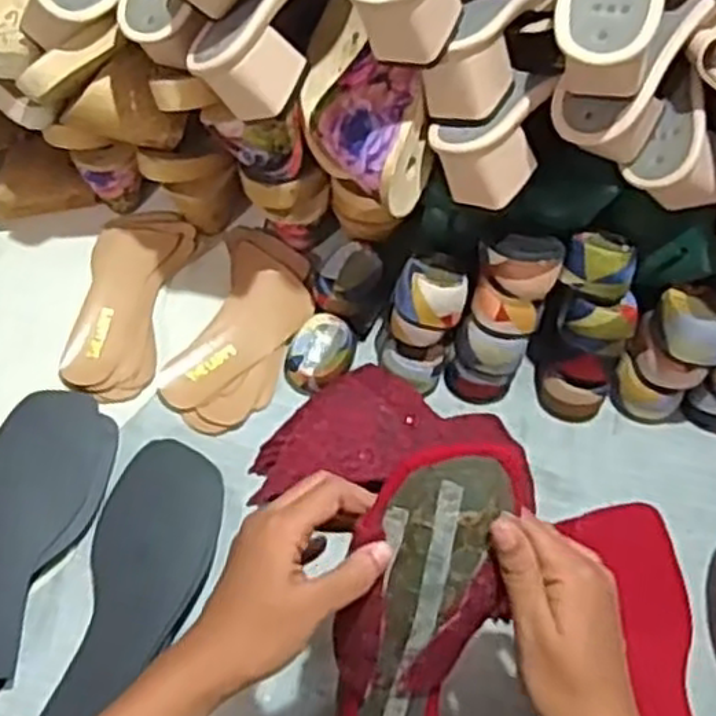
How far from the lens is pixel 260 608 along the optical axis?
1.478 feet

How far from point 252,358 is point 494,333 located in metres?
0.196

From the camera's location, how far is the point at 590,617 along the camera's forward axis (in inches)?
18.43

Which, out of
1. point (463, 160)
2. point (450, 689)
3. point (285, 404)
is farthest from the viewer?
point (285, 404)

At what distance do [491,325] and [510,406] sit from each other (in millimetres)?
93

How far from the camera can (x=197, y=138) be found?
0.665 m

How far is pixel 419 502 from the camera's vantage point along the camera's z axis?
0.471 meters

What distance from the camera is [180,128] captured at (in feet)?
2.146

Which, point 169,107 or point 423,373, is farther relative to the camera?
point 423,373

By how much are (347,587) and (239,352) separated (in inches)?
11.78

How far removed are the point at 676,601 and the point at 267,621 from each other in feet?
1.023

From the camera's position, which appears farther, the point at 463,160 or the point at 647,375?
the point at 647,375

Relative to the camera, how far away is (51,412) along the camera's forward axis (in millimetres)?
665

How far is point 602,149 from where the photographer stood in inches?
24.37

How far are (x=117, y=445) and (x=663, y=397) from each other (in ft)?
1.398

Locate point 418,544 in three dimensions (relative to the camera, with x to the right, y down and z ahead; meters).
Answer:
(0.028, 0.095, 0.480)

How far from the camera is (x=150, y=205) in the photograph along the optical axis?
76.5cm

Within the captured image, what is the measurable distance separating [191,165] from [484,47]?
247mm

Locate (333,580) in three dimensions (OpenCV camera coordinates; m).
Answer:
(-0.016, 0.112, 0.463)

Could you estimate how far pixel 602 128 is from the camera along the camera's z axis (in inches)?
22.78

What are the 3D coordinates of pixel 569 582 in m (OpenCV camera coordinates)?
(0.102, 0.109, 0.474)

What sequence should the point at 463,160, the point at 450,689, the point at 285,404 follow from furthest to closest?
the point at 285,404 > the point at 450,689 > the point at 463,160
